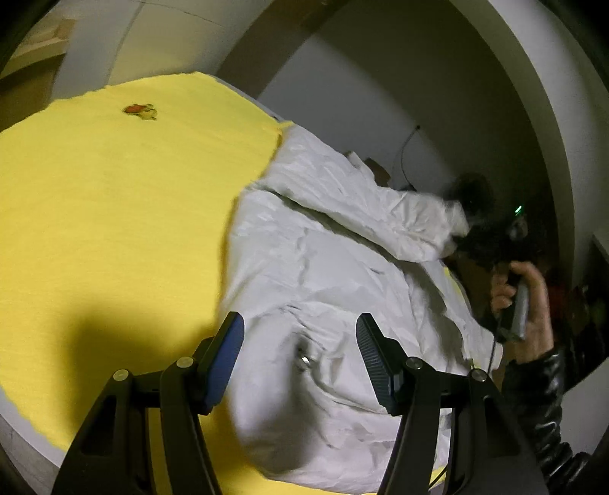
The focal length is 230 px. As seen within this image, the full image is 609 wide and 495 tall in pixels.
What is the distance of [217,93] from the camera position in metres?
0.448

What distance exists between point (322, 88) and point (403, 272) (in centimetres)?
171.3

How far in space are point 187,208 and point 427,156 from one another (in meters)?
2.071

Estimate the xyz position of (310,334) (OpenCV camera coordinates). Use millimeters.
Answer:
(7, 62, 177)

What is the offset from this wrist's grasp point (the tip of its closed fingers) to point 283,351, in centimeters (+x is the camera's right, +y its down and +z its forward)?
(-1.2, 2.7, 1.3)

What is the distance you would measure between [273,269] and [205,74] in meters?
0.645

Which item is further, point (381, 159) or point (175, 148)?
point (381, 159)

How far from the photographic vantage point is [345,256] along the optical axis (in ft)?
0.845

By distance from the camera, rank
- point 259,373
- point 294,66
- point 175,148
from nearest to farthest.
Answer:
point 259,373 → point 175,148 → point 294,66

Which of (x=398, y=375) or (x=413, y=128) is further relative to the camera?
(x=413, y=128)

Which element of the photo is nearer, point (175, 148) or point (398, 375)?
point (398, 375)

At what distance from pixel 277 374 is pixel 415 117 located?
6.701 ft

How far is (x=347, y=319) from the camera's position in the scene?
213 mm

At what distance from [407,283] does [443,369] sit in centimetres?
17.3

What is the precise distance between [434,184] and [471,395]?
2.254 metres

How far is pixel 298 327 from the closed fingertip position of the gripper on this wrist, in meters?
0.046

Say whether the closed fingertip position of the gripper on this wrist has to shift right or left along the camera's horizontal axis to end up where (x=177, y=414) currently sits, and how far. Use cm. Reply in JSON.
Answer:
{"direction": "left", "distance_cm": 3.5}

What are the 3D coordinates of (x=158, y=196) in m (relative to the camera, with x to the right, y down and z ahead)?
(-0.136, -0.056, 0.188)

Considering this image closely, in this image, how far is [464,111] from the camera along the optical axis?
1.345 meters

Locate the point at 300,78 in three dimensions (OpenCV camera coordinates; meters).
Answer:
(-0.009, -1.369, 1.441)

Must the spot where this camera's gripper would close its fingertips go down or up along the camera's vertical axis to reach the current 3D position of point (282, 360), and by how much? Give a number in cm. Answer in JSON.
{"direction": "down", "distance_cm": 3.1}

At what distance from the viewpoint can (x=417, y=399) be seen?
0.182 ft

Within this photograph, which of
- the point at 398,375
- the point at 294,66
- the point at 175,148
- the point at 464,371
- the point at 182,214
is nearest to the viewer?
the point at 398,375

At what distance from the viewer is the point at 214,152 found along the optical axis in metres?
0.293

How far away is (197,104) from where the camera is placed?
1.169 feet

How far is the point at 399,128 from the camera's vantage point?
5.222ft

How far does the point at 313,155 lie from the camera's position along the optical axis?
39.9cm
